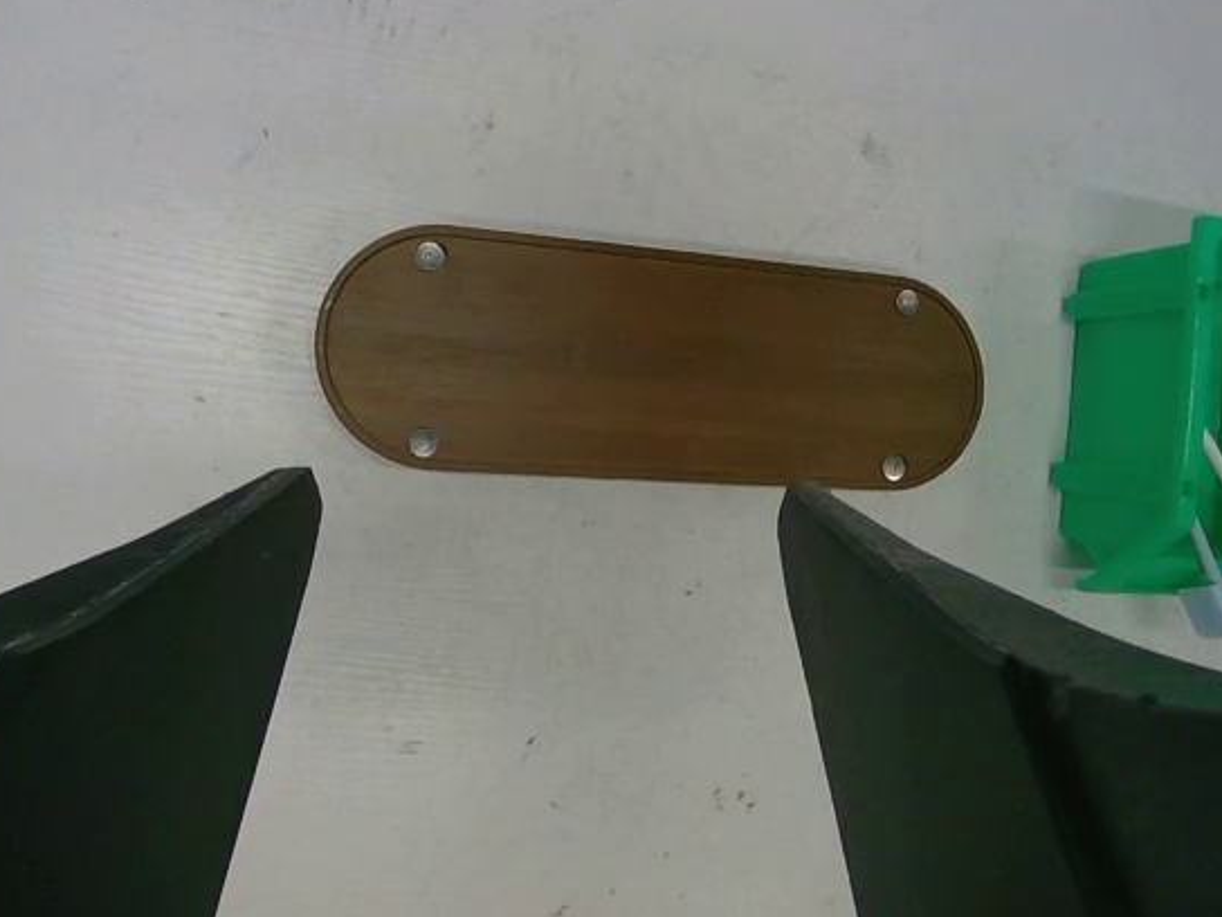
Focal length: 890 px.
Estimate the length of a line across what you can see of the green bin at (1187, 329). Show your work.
Real size ≈ 16.8 cm
Opposite edges: (1175, 246), (1175, 589)
Size in pixels = 589 − 246 = 343 px
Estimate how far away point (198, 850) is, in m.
0.107
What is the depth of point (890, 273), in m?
0.442
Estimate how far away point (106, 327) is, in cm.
35.5
